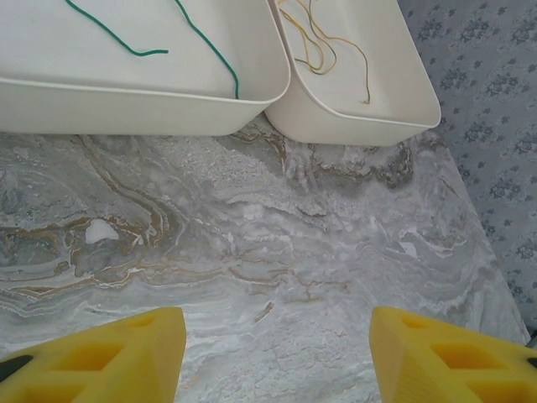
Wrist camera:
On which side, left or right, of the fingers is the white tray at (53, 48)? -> left
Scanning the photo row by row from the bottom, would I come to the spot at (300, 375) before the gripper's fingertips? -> yes
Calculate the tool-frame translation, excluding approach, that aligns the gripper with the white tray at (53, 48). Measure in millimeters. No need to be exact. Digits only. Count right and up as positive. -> -178, 70
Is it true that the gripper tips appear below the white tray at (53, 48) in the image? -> yes
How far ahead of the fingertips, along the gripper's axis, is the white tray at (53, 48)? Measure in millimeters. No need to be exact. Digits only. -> 215
